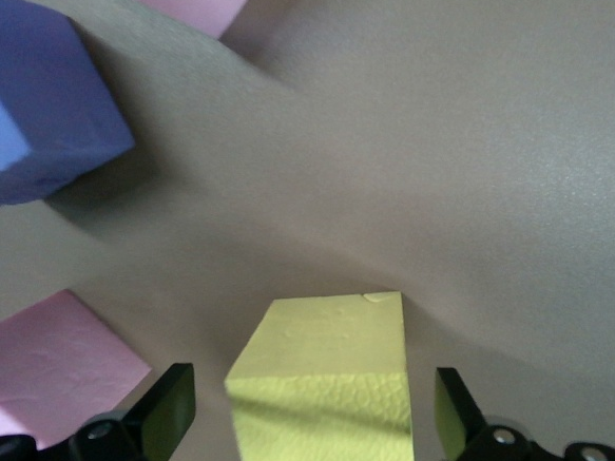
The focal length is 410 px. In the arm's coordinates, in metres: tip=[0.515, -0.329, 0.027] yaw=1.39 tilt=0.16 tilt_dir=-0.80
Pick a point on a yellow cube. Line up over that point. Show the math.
Yellow cube: pixel (322, 382)
Spot straight below the gripper: (315, 388)
Gap right in the picture ≈ 0.008 m
Gap up in the picture ≈ 0.023 m
Picture right, in the arm's axes = (cos(yaw), sin(yaw)) = (cos(1.39), sin(1.39)) = (0.180, 0.984)
Picture up, in the arm's axes = (-sin(yaw), cos(yaw)) = (-0.984, 0.180)
Move = gap right * picture right + gap up * picture up = 0.008 * (0.180, 0.984) + 0.023 * (-0.984, 0.180) = (-0.021, 0.012) m
Target = tip + move = (0.515, -0.329) + (-0.021, 0.012) = (0.494, -0.317) m
Distance to move = sqrt((-0.021)^2 + 0.012^2) = 0.024 m
Lined up to begin with (within 0.02 m)? 0.024 >= 0.02, so no
